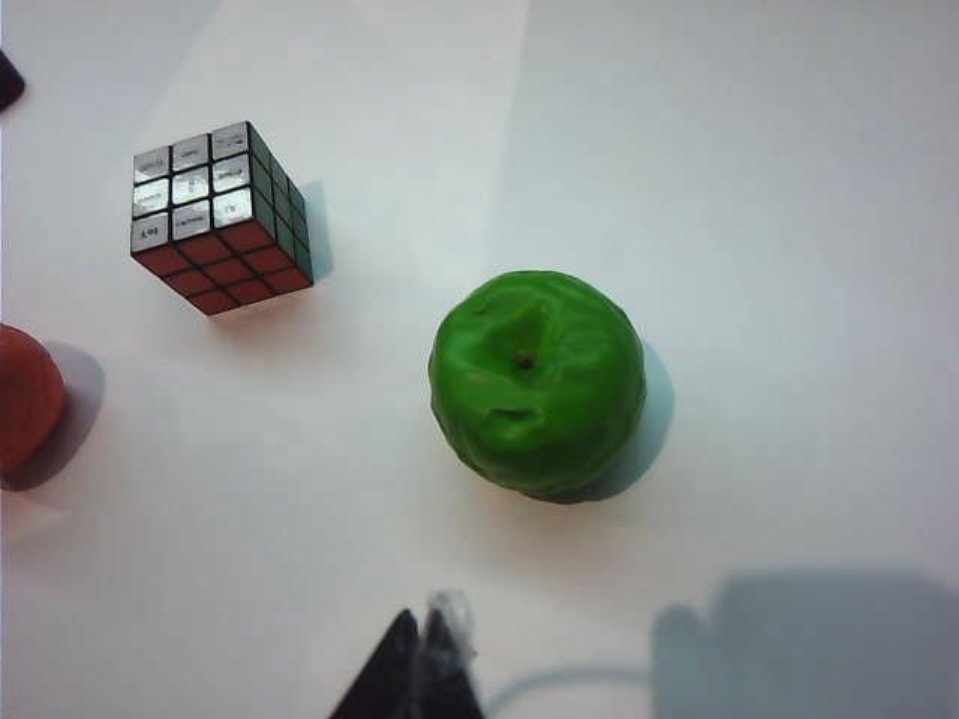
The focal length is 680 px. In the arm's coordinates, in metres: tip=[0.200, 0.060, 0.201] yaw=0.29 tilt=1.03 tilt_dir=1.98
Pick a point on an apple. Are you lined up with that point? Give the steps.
Apple: at (537, 378)
Where the gripper would land if lowered vertically: (556, 672)
Error right in the image ≈ 0.003 m
Error up in the image ≈ 0.086 m
Image right, in the arm's axes = (cos(yaw), sin(yaw)) = (cos(0.29), sin(0.29)) = (0.958, 0.286)
Image up, in the arm's axes = (-sin(yaw), cos(yaw)) = (-0.286, 0.958)
Move = error right × image right + error up × image up = 0.003 × (0.958, 0.286) + 0.086 × (-0.286, 0.958) = (-0.022, 0.083) m
New position = tip + move = (0.200, 0.060) + (-0.022, 0.083) = (0.178, 0.143) m
Distance to move = √((-0.022)² + 0.083²) = 0.086 m
Lined up (within 0.02 m)? 0.086 ≥ 0.02, so no
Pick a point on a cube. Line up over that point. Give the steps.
Cube: at (218, 228)
Where the gripper would land if lowered vertically: (556, 672)
Error right in the image ≈ -0.133 m
Error up in the image ≈ 0.166 m
Image right, in the arm's axes = (cos(yaw), sin(yaw)) = (cos(0.29), sin(0.29)) = (0.958, 0.286)
Image up, in the arm's axes = (-sin(yaw), cos(yaw)) = (-0.286, 0.958)
Move = error right × image right + error up × image up = -0.133 × (0.958, 0.286) + 0.166 × (-0.286, 0.958) = (-0.175, 0.121) m
New position = tip + move = (0.200, 0.060) + (-0.175, 0.121) = (0.025, 0.181) m
Distance to move = √((-0.175)² + 0.121²) = 0.213 m
Already lined up (within 0.02 m)? 0.213 ≥ 0.02, so no
